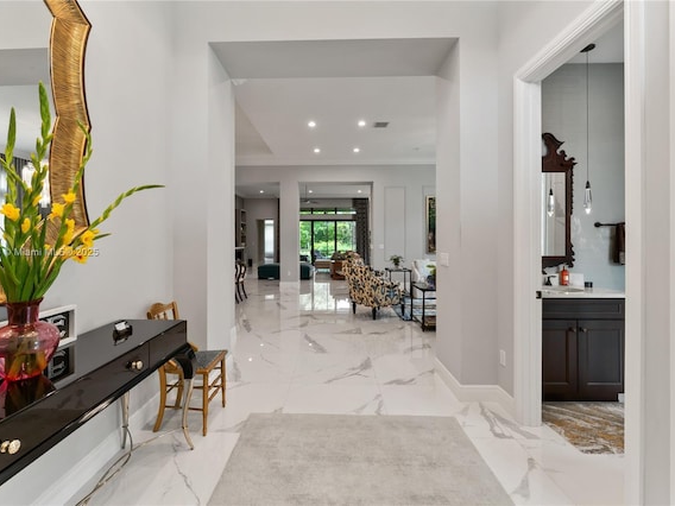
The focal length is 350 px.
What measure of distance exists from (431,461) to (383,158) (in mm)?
8048

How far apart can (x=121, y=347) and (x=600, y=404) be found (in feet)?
11.4

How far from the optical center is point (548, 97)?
3.48 meters

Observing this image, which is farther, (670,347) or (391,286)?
(391,286)

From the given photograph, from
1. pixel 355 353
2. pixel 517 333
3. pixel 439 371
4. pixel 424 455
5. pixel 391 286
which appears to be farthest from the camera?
pixel 391 286

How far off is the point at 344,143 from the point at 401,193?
2447mm

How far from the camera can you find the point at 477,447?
227 centimetres

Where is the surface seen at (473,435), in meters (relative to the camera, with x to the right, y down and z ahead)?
(0.93, 1.25, 2.41)

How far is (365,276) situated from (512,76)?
379 cm

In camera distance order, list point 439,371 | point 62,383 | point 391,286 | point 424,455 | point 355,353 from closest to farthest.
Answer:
point 62,383 → point 424,455 → point 439,371 → point 355,353 → point 391,286

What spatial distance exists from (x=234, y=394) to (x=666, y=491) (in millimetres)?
2693

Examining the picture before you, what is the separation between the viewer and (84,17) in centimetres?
188

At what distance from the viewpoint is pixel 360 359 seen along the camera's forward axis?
12.9 feet

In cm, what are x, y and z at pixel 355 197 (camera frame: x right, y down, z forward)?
(78, -242, 1523)

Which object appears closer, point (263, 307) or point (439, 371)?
point (439, 371)

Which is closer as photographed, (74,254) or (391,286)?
(74,254)

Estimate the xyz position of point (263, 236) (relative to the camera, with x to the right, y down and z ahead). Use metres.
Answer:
(-3.46, -0.75, 15.97)

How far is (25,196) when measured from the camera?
1188 millimetres

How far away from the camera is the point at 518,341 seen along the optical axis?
8.45ft

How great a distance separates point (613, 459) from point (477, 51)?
3.07 meters

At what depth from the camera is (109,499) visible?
5.74 ft

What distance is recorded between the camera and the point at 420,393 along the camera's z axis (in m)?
3.07

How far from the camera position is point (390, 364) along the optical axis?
3.79 m
